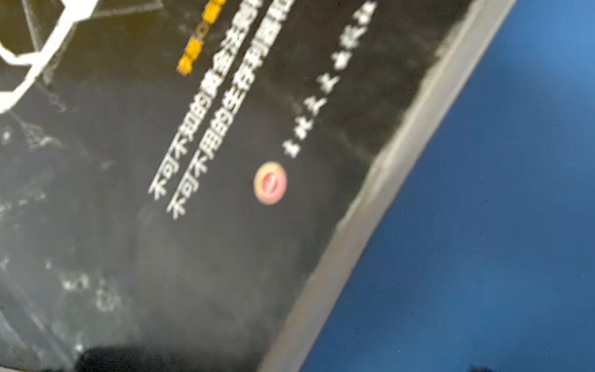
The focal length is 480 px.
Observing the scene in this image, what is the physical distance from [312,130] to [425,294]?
2.13 inches

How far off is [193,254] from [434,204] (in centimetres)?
6.0

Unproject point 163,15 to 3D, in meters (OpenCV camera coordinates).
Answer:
(-0.028, -0.033, 0.095)

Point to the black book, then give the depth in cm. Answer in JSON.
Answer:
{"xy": [162, 8], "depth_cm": 9.5}

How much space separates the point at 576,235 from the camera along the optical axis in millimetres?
109

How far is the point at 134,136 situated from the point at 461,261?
77mm

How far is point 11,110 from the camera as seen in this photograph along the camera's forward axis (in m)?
0.111

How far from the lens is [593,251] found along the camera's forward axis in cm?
10.8

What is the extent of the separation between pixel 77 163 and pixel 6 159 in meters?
0.024

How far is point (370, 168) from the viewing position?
0.255 ft

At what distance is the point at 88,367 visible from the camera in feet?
0.325

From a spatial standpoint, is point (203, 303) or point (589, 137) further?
point (589, 137)

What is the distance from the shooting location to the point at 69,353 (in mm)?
101

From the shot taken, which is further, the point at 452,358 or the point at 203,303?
the point at 452,358

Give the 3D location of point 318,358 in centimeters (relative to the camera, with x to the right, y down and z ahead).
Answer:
(0.5, 3.8, 12.3)

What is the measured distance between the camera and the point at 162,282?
93 millimetres

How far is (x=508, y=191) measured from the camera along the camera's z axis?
0.114m

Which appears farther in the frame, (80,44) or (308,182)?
(80,44)
